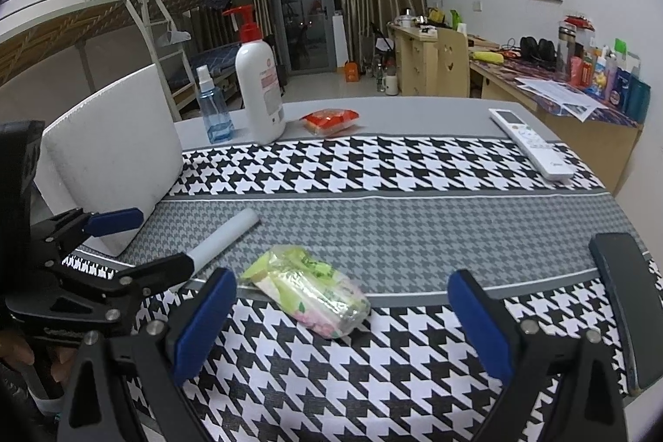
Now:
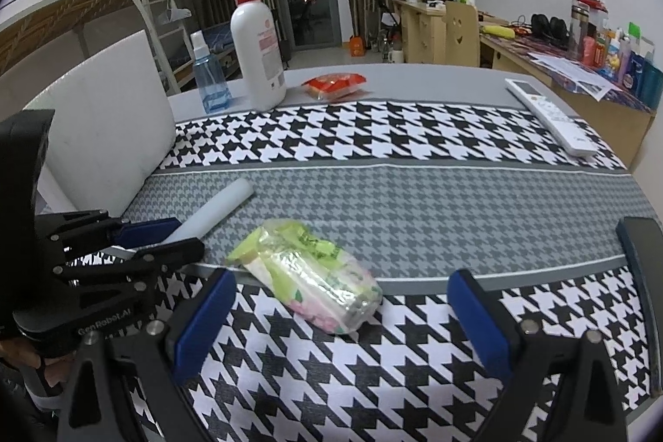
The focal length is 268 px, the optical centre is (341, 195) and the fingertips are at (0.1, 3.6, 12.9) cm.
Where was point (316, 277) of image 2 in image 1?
[315, 292]
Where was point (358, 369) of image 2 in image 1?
[351, 368]
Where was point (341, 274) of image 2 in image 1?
[336, 289]
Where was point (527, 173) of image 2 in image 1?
[503, 199]
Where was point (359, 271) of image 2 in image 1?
[350, 287]
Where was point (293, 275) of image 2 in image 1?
[297, 290]
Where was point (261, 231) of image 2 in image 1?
[270, 255]
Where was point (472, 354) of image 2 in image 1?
[448, 355]
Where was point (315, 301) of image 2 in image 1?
[315, 311]
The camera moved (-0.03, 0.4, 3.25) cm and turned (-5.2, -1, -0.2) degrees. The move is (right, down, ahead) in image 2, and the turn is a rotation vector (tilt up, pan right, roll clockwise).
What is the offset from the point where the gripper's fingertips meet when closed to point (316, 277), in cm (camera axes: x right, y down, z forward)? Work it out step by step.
Same point in image 1: (315, 292)
Lens distortion: too large to triangulate
Depth ≈ 12.4 cm
Right of the camera ≈ -1.2 cm
Down from the camera ≈ 4.0 cm
Offset = (right, down, depth) - fingertips = (-1.2, 4.0, 12.4) - (0.1, 3.6, 12.9) = (-1.3, 0.4, -0.5) cm
If I closed now, would that point be between the fingertips? yes
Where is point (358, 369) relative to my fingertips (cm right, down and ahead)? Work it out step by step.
Same point in image 1: (351, 368)
Lens distortion: large, but it mostly cancels out here
Without the rotation = (351, 368) rotated by (5.2, 1, 0.2) degrees = (355, 336)
Disparity in y = 336 - 369 = -33 px
Pixels from centre = 336 - 195 = 141 px
Depth = (focal length * move down - pixels from centre * move ahead) / disparity = (268 * 0.4 - 141 * 3.25) / (-33) = (107.2 - 458.25) / (-33) = -351.05 / (-33) = 10.6 cm
Right of the camera ≈ 0.8 cm
Down from the camera ≈ 8.2 cm
Offset = (right, down, depth) - fingertips = (0.8, 8.2, 10.6) - (0.1, 3.6, 12.9) = (0.7, 4.6, -2.3) cm
If I closed now, would that point be between the fingertips? no
